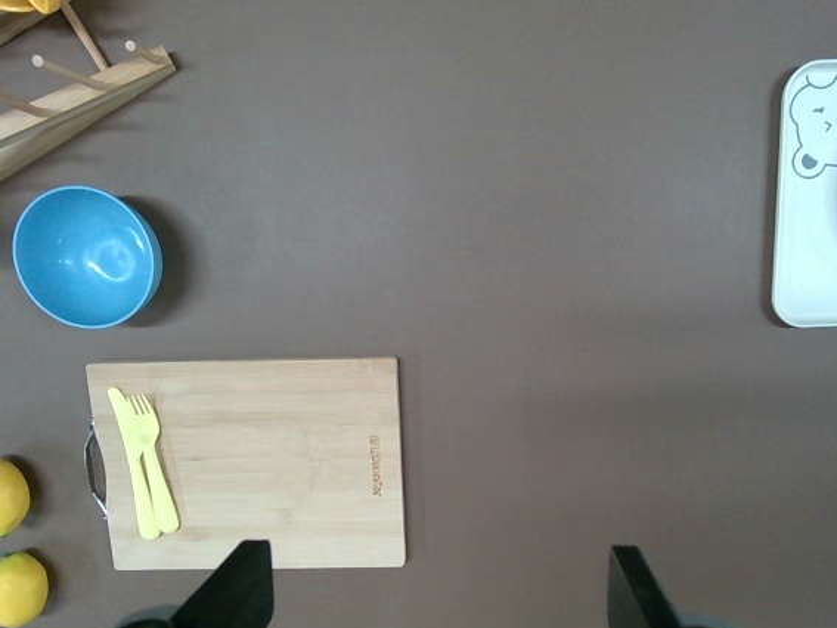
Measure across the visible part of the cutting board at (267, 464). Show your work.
Physical size ≈ 32.2 cm
Opposite edges: (105, 467), (400, 462)
Size in pixels = √((400 − 105)² + (467 − 462)²) = 295 px
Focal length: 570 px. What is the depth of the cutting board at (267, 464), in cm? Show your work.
Depth = focal length × physical size ÷ size in pixels = 570 × 32.2 ÷ 295 = 62.2 cm
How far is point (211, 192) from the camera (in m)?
0.583
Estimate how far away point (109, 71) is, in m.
0.536
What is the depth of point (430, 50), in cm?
56.4
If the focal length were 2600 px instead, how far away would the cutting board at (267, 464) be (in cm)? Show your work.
Depth = focal length × physical size ÷ size in pixels = 2600 × 32.2 ÷ 295 = 283.8 cm
